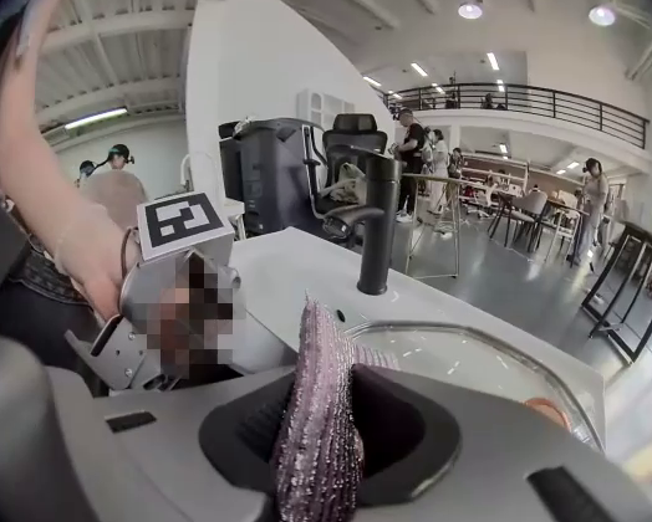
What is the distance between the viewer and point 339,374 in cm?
8.8

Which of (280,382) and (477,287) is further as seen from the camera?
(477,287)

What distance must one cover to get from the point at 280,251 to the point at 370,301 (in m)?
0.23

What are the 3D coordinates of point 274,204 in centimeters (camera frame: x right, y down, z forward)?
(-37.5, -41.1, 131.4)

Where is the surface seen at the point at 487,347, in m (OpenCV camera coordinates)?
(0.174, 0.093, 0.151)

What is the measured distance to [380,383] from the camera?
0.237 ft

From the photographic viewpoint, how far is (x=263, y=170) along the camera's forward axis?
1.25 m

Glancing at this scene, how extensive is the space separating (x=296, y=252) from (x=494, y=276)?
1619mm

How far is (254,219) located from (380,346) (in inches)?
58.30

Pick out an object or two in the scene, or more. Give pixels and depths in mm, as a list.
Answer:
- scrubber [311, 362]: 87 mm

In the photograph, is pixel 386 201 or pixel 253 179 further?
pixel 253 179

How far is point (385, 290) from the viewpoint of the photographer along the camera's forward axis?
25.7cm

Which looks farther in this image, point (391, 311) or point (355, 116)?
point (355, 116)

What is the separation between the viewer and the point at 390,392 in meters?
0.07

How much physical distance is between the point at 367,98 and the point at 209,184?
128.30 inches

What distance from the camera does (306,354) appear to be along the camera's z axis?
90 mm

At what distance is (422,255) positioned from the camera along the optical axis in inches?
59.84

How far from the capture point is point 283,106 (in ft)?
6.64
